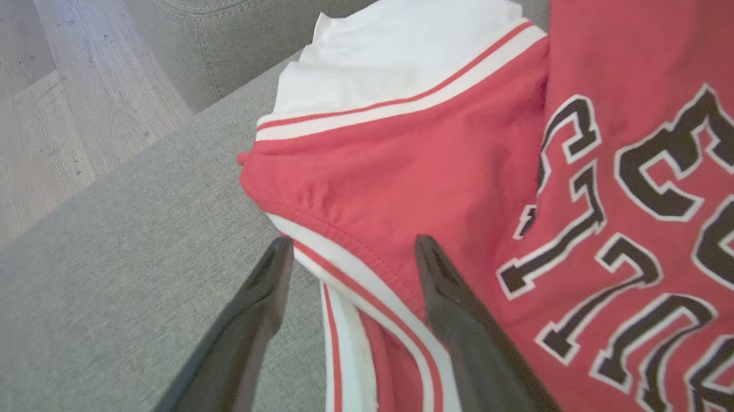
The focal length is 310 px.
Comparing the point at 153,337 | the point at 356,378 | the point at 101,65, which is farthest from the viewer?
the point at 101,65

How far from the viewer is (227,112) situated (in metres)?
0.20

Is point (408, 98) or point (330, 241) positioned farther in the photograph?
point (408, 98)

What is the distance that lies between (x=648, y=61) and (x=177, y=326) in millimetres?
283

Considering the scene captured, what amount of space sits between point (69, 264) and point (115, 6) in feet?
3.36

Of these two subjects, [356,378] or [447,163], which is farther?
[447,163]

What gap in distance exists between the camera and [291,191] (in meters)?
0.16

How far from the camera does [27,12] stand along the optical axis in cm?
84.7

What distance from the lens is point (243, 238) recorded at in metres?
0.17

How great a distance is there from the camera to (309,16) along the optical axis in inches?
13.24

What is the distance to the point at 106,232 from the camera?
17.6cm

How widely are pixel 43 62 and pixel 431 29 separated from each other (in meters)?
1.09

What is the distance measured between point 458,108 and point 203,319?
176 mm

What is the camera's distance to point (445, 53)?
0.19m

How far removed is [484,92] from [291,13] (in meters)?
0.25

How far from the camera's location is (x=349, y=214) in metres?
0.15

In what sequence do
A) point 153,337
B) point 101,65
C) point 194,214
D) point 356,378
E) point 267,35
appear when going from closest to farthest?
point 356,378 → point 153,337 → point 194,214 → point 267,35 → point 101,65

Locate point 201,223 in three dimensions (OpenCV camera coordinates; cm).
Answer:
(-9.4, 1.0, 17.3)

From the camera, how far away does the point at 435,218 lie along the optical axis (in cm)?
14.8

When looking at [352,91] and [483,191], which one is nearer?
[483,191]

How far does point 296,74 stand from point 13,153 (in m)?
0.90

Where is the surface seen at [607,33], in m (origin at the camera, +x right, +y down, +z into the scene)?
(0.130, -0.094, 0.172)

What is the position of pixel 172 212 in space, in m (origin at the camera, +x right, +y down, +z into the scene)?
(-0.114, 0.004, 0.177)
